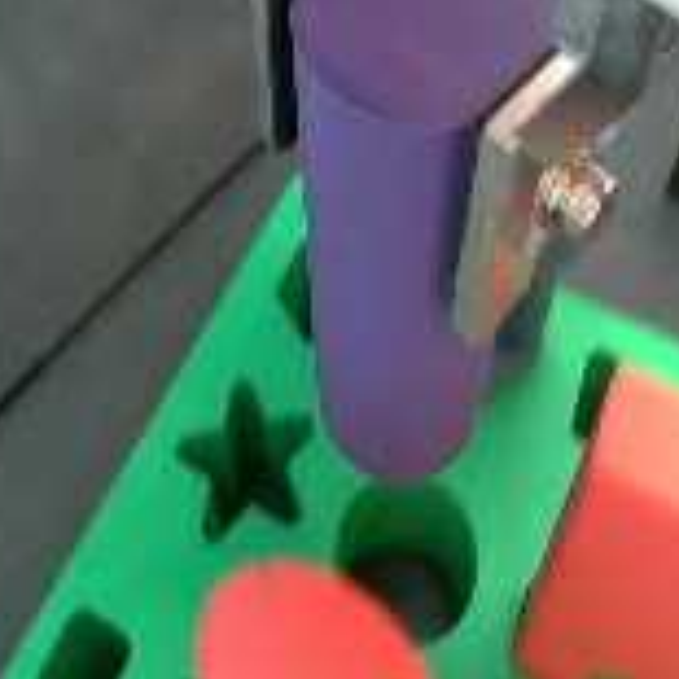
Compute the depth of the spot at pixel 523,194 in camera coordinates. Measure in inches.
Approximately 4.7 in.
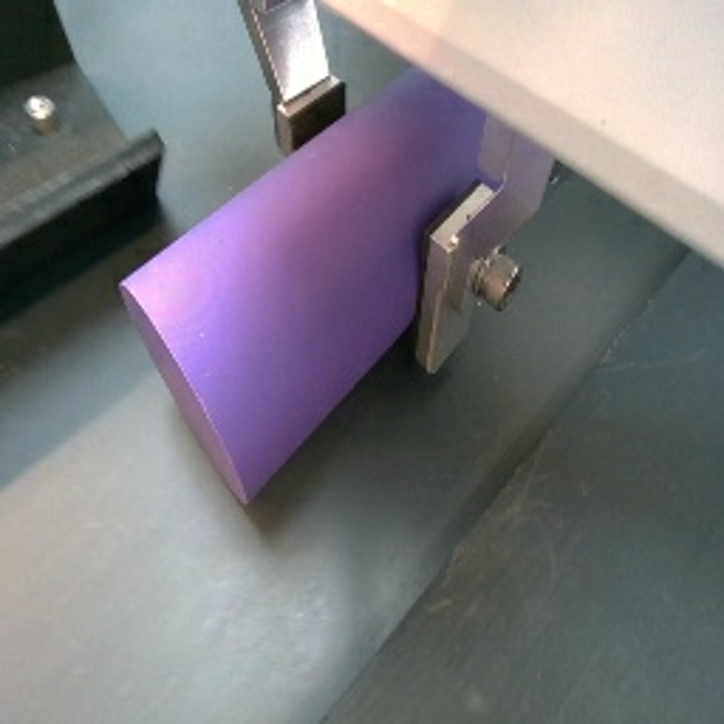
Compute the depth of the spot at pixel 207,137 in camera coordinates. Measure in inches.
Approximately 7.4 in.
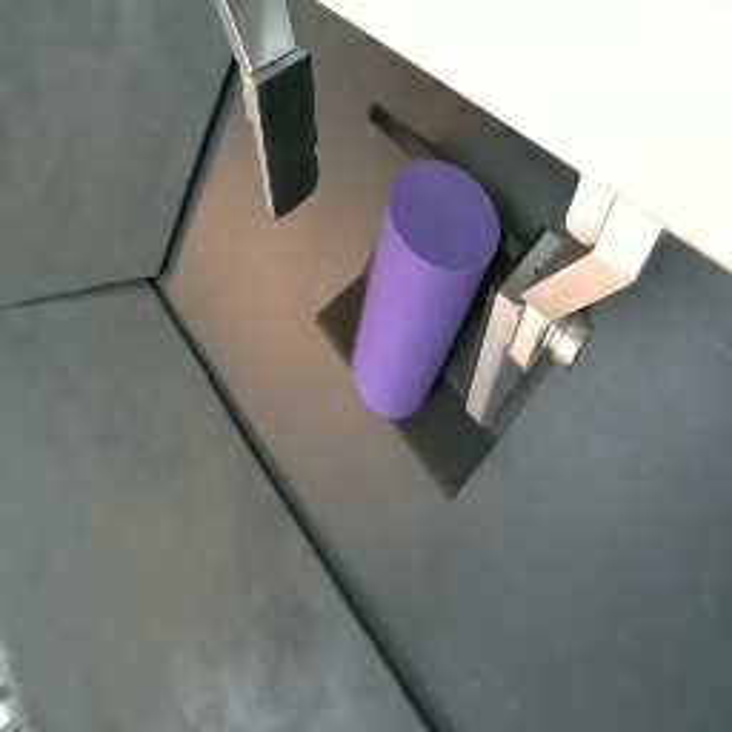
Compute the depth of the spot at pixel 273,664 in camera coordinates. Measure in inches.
Approximately 12.4 in.
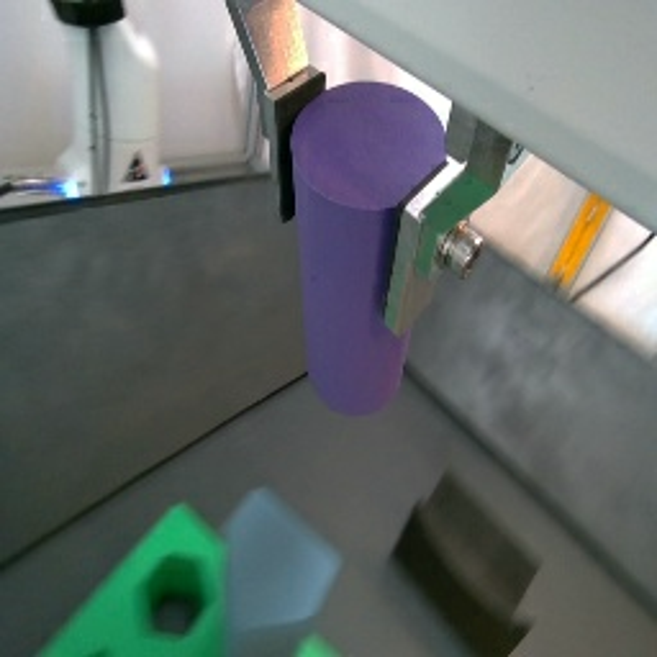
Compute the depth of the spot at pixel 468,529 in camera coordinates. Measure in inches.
Approximately 17.9 in.
